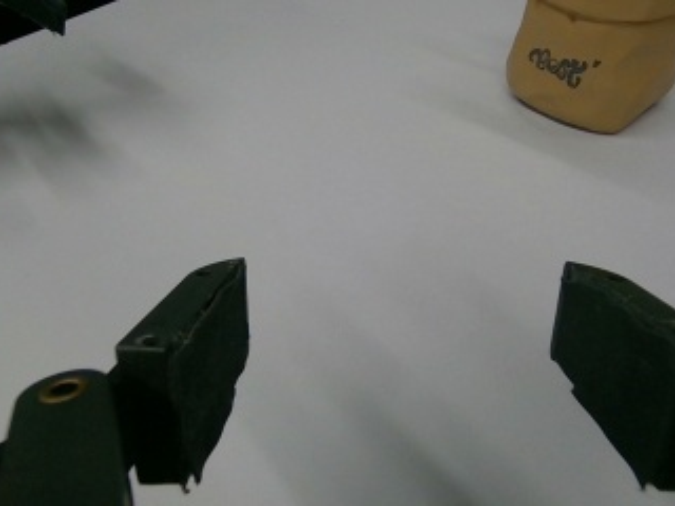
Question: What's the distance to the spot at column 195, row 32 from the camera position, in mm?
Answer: It's about 422 millimetres away.

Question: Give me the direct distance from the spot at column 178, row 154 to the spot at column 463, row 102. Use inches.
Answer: Approximately 7.1 inches.

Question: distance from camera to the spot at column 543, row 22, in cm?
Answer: Estimated at 22.0 centimetres.

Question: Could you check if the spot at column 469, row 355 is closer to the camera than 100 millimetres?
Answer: no

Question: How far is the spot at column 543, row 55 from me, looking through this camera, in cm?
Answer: The spot at column 543, row 55 sits about 22.8 centimetres away.

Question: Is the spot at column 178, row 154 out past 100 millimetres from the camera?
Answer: yes

